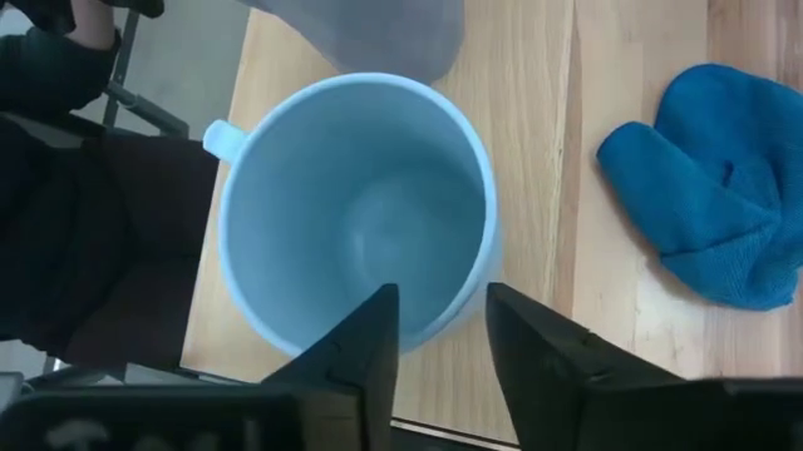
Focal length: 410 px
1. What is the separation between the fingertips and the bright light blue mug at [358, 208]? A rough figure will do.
8cm
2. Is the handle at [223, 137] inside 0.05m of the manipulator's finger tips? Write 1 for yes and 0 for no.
0
